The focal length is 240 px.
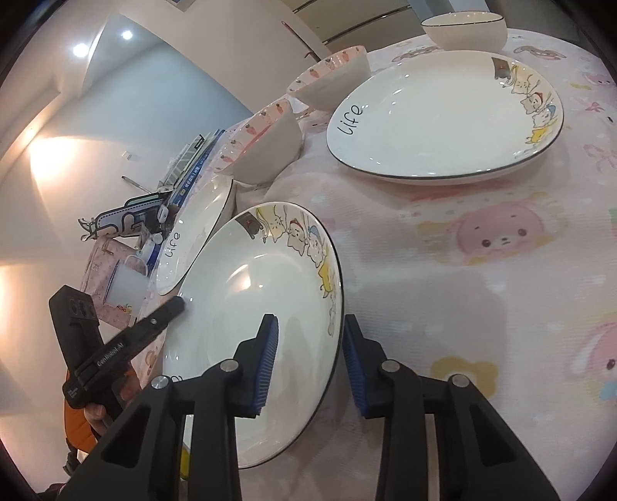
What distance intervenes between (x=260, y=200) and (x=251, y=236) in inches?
2.02

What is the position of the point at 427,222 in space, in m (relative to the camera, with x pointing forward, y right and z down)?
(0.120, 0.067, -0.021)

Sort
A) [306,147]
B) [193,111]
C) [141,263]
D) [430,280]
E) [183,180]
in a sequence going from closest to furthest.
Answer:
1. [430,280]
2. [306,147]
3. [141,263]
4. [183,180]
5. [193,111]

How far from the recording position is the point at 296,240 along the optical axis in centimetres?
16.9

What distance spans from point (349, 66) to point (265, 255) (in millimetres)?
221

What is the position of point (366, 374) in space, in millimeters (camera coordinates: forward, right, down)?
(74, 20, 40)

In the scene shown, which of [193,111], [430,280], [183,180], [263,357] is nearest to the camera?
[263,357]

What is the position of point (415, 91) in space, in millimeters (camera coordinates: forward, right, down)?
(175, 108, -170)

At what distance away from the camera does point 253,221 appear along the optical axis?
20.1cm

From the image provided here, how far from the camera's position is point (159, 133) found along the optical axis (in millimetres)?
2084

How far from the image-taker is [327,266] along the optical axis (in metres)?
0.129

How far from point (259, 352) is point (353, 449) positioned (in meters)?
0.075

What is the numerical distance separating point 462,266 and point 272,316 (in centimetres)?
10.0

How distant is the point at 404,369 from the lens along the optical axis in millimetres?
72

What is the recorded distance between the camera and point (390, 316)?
0.117 m

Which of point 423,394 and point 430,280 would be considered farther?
point 430,280

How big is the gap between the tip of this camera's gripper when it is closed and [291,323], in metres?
0.024

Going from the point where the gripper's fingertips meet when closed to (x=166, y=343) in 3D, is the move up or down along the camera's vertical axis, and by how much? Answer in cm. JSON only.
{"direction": "down", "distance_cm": 4.5}

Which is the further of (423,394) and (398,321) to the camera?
(398,321)

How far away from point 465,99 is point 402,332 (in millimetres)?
199

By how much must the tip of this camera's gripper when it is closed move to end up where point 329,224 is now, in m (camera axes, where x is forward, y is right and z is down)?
(0.035, 0.013, -0.061)

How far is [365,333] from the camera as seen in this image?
0.400 ft

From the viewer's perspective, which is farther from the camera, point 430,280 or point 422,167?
point 422,167

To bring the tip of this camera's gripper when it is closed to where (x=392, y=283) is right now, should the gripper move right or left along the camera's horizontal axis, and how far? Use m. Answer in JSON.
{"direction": "right", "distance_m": 0.045}

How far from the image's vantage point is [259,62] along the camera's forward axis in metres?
1.242

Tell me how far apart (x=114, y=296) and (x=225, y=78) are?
6.086 ft

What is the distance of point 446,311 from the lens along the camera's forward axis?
0.325 feet
